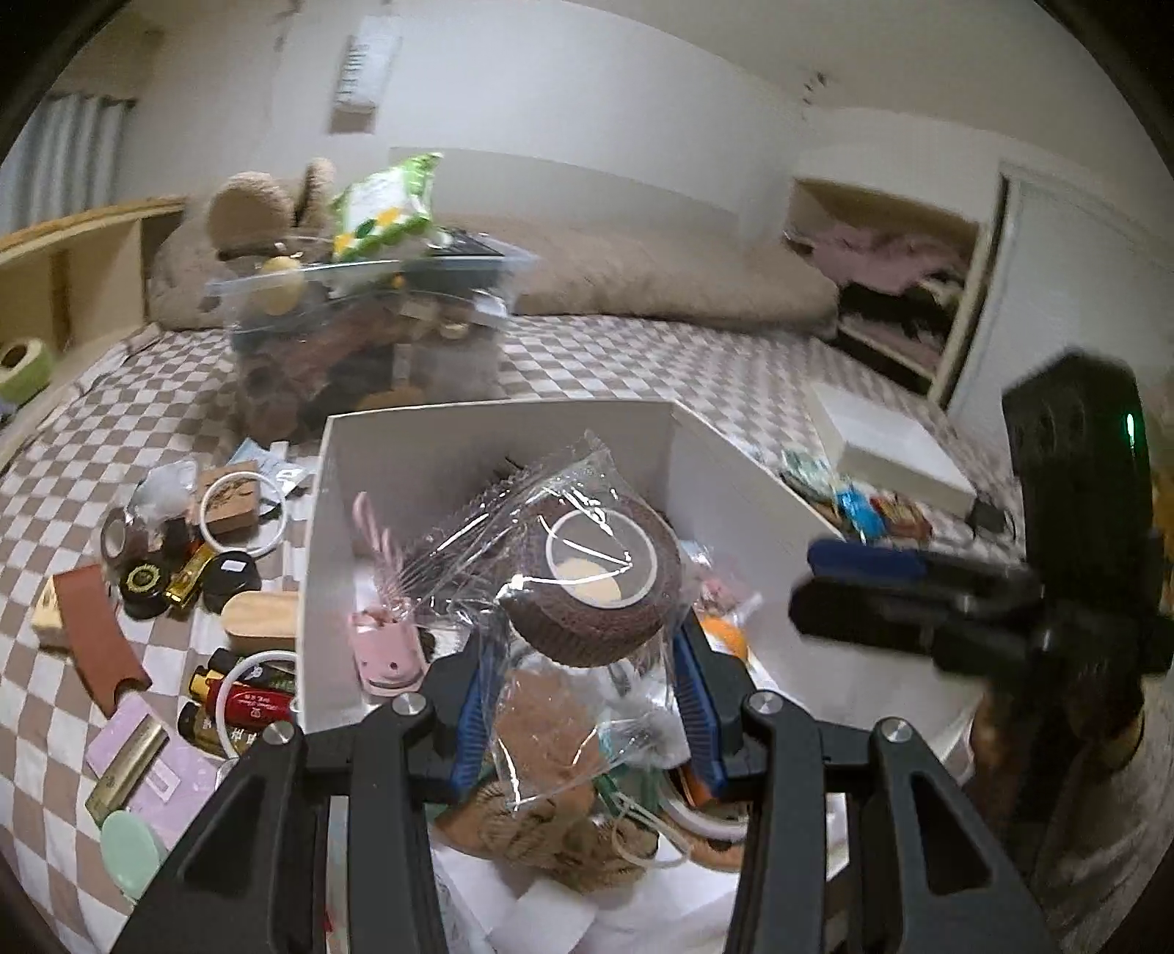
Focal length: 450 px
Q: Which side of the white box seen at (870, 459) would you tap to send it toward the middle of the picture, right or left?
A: right
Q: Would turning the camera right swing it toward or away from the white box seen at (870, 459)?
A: toward
